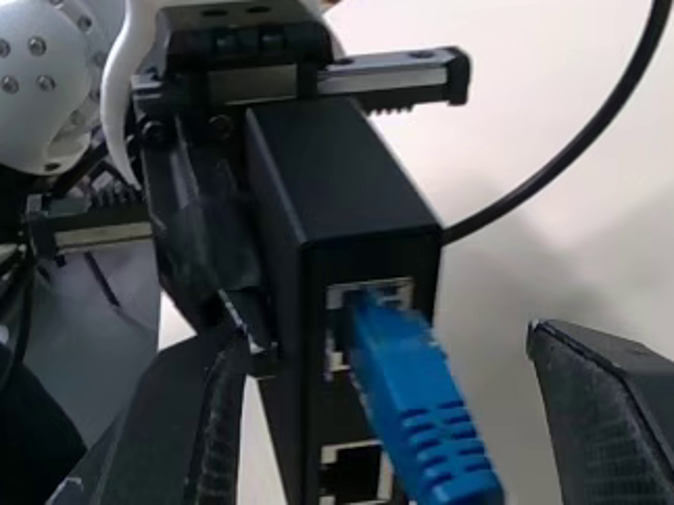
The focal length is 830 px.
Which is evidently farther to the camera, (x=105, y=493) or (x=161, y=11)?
(x=161, y=11)

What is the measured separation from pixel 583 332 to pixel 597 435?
0.70 inches

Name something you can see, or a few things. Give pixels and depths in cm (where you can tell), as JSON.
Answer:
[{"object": "small black box", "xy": [328, 263], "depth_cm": 10.7}, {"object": "blue Ethernet cable", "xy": [424, 426]}]

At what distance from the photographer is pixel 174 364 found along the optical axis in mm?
86

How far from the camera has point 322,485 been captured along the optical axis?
0.127m

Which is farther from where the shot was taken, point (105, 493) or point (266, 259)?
point (266, 259)

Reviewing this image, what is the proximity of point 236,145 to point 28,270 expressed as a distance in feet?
0.637

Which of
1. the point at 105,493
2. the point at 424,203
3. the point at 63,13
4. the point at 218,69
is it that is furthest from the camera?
the point at 63,13

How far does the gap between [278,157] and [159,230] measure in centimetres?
2.9

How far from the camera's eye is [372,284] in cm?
11.0

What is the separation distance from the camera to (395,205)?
114 millimetres

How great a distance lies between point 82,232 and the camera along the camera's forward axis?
21.6 centimetres

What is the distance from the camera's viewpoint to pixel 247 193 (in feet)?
0.454

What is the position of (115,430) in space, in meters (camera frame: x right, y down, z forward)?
(-0.020, 0.016, 0.072)

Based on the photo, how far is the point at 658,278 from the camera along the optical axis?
26.2cm

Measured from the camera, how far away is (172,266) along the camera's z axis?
5.38 inches

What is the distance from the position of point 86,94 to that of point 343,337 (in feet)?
0.588

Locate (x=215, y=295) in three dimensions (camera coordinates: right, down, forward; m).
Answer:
(-0.019, 0.007, 0.128)
